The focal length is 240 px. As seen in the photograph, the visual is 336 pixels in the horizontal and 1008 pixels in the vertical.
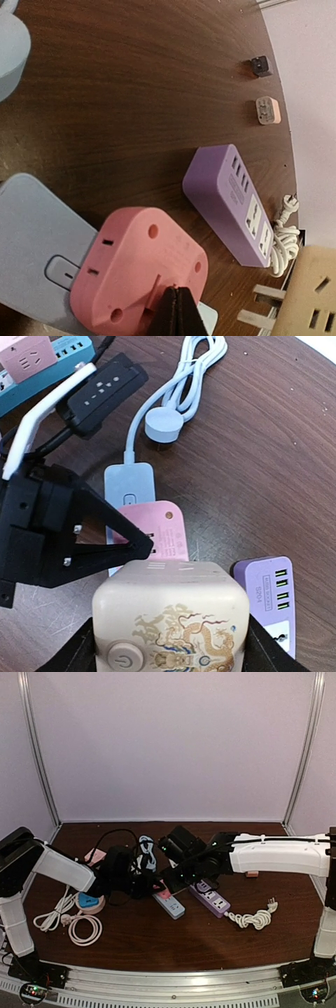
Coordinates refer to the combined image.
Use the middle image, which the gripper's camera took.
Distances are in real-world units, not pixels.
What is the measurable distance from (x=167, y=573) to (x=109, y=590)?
1.10 inches

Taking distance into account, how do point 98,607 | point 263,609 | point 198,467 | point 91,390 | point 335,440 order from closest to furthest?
point 98,607 → point 91,390 → point 263,609 → point 198,467 → point 335,440

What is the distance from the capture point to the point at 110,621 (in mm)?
70

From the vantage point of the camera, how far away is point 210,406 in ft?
0.85

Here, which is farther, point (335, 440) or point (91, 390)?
point (335, 440)

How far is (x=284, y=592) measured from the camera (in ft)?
0.62

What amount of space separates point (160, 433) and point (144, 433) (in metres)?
0.04

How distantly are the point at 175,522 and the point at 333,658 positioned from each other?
0.27 m

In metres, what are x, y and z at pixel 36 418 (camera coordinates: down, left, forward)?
(-0.041, 0.063, 0.097)

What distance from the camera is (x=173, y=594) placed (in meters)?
0.07

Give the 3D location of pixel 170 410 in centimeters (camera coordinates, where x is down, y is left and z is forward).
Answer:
(-9.2, -0.3, 22.1)

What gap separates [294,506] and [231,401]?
145 mm

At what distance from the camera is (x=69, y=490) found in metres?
0.09

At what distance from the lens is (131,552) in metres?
0.16

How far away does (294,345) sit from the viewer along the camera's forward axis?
0.31 meters

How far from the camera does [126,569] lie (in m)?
0.10

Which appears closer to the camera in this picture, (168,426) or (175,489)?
(168,426)

